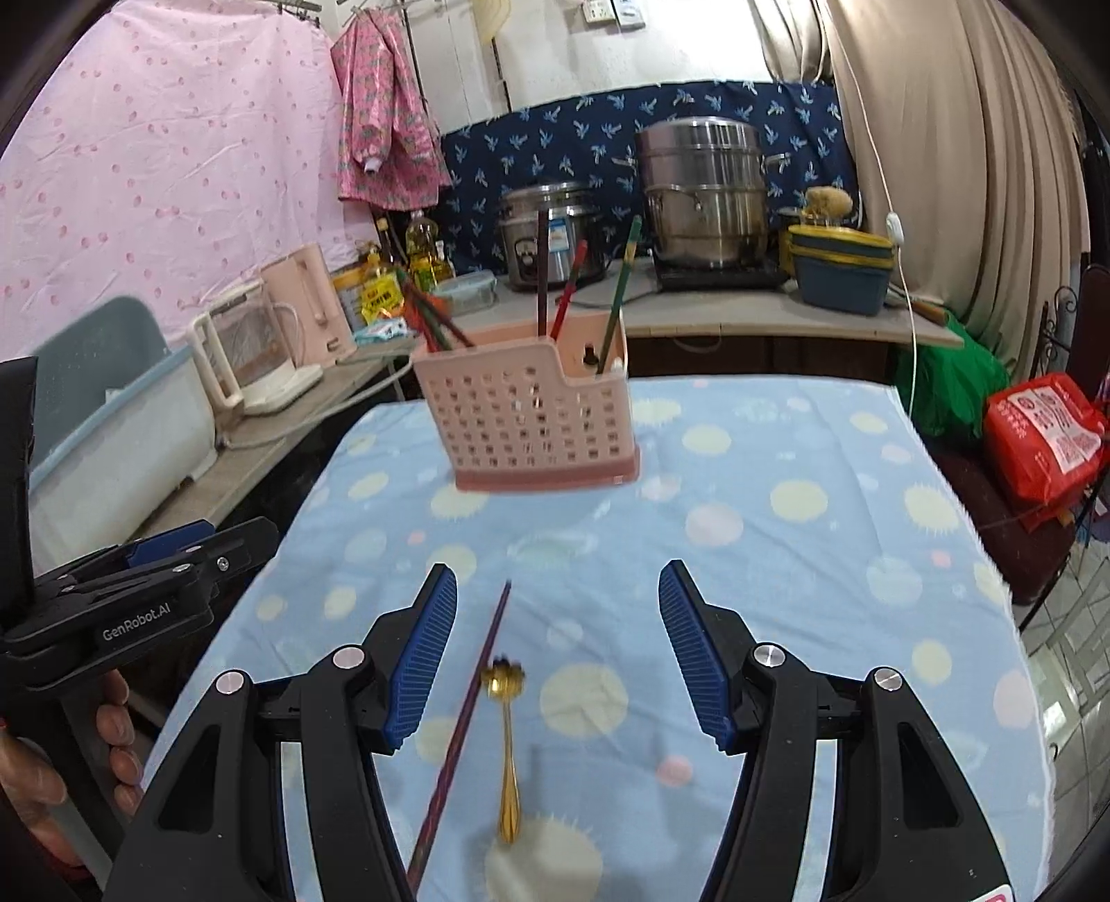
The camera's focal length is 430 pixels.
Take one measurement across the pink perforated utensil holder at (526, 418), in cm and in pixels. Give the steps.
Physical size ≈ 15.8 cm
Opposite edges: (516, 323), (535, 490)
Apparent size = √((535 − 516)² + (490 − 323)²) = 168 px
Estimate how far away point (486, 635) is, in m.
0.281
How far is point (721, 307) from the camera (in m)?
0.694
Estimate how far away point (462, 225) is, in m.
1.174
